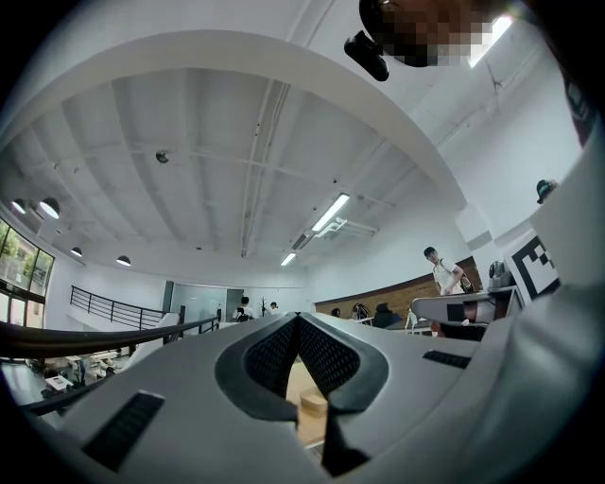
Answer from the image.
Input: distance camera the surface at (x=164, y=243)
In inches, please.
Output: Estimated at 173.3 inches.
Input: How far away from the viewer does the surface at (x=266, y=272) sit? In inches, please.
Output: Its depth is about 222.5 inches.
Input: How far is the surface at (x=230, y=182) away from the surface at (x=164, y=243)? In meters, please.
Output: Somewhere around 4.416 meters.
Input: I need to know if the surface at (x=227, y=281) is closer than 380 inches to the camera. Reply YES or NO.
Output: YES
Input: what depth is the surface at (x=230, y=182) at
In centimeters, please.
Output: It's roughly 258.0 centimeters from the lens.
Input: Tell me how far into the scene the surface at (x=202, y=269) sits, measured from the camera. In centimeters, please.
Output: Roughly 478.7 centimeters.
